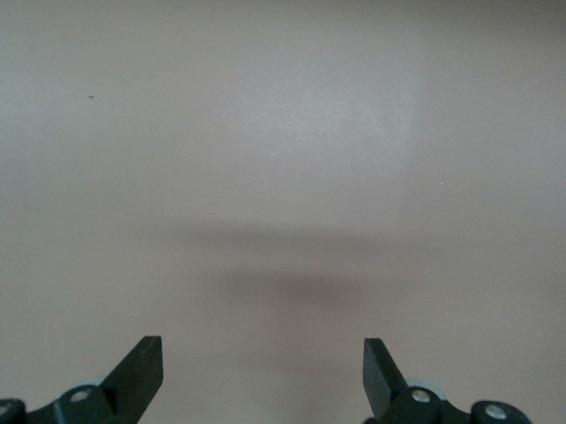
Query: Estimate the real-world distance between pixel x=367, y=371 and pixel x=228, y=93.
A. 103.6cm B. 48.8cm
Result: B.
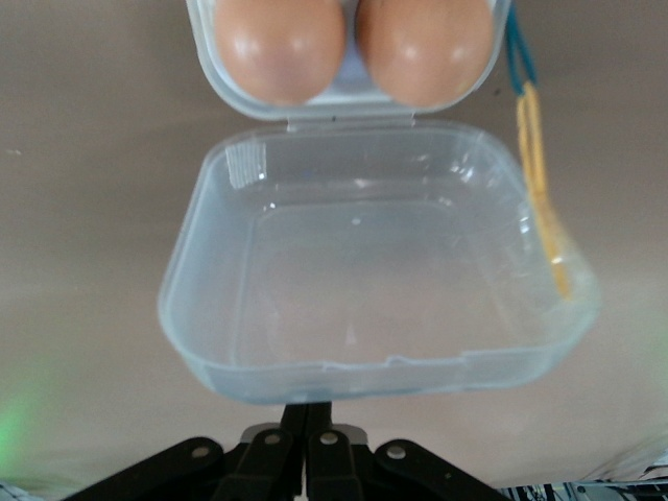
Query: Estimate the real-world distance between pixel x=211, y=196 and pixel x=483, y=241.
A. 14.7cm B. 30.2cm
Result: A.
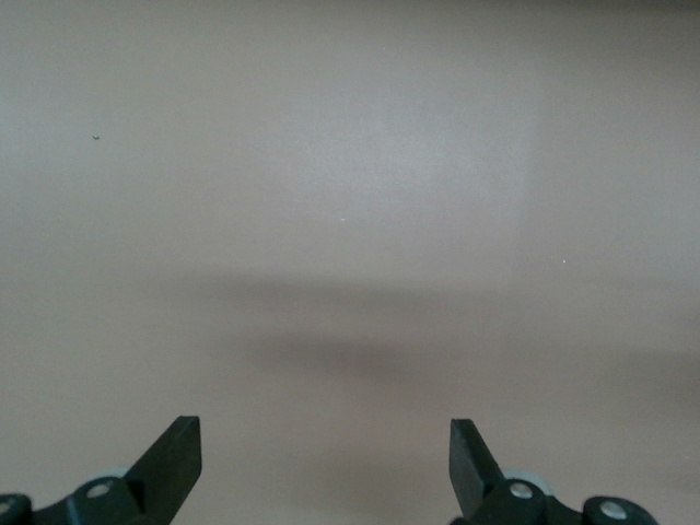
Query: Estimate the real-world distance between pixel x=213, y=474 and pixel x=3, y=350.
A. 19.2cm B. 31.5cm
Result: B.
